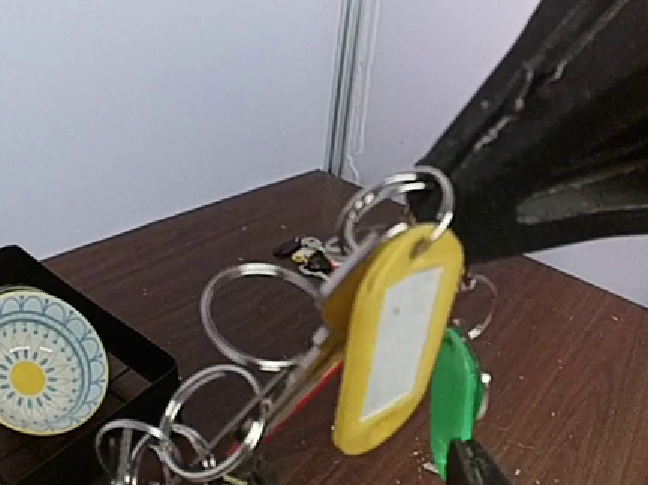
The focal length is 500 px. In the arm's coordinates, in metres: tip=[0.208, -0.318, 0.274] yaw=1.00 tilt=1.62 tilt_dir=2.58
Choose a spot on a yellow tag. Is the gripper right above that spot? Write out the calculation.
Yellow tag: at (410, 279)
Where the gripper would land: (361, 460)
Error right in the image ~ 0.001 m
Error up in the image ~ -0.004 m
Image right, in the arm's axes = (cos(yaw), sin(yaw)) = (cos(1.00), sin(1.00)) = (0.540, 0.841)
Image up, in the arm's axes = (-sin(yaw), cos(yaw)) = (-0.841, 0.540)
Move = error right * image right + error up * image up = 0.001 * (0.540, 0.841) + (-0.004) * (-0.841, 0.540) = (0.004, -0.001) m
Target = tip + move = (0.208, -0.318) + (0.004, -0.001) = (0.212, -0.319) m
Distance to move = sqrt(0.004**2 + (-0.001)**2) = 0.004 m
Lined up (within 0.02 m)? 0.004 < 0.02, so yes
